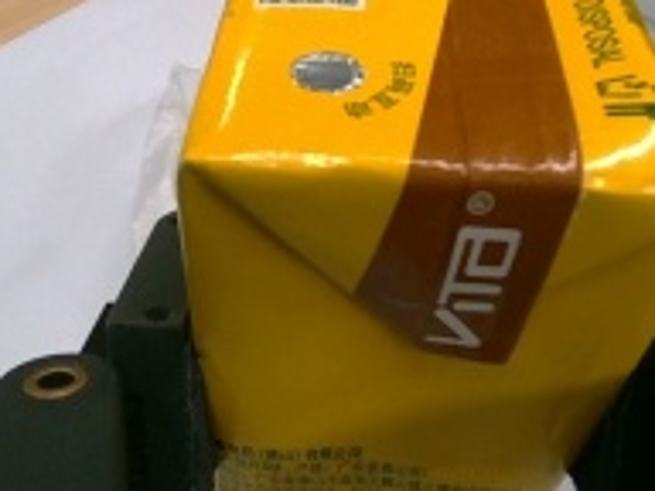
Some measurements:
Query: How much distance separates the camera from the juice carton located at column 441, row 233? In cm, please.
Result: 6.2cm
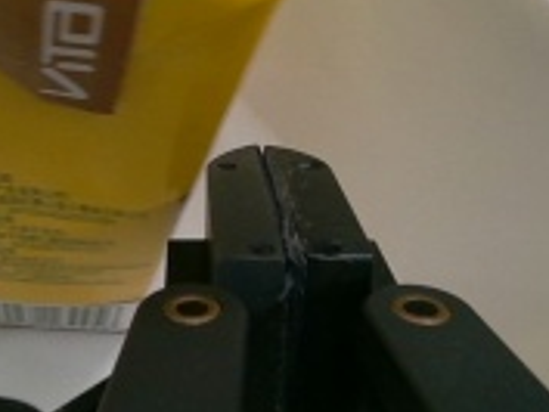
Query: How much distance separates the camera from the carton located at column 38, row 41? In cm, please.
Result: 5.9cm
